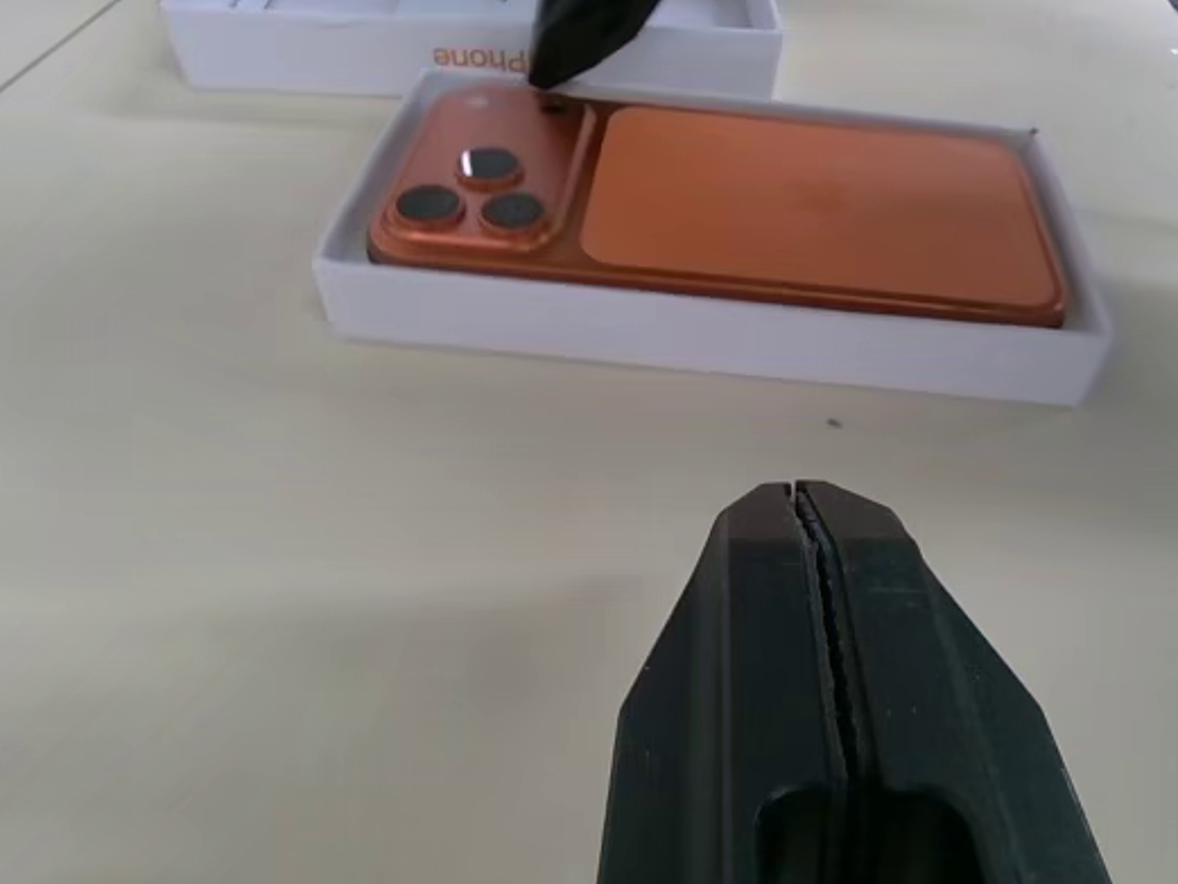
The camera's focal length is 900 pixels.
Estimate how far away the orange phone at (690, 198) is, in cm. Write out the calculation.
Physical size ≈ 14.6 cm
Opposite edges: (400, 169), (1051, 235)
Apparent size = √((1051 - 400)² + (235 - 169)²) = 654 px
Distance from the camera = focal length × physical size / apparent size = 900 × 14.6 / 654 = 20.1 cm
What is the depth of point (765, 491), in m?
0.092
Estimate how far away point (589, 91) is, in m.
0.221
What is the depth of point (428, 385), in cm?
18.2
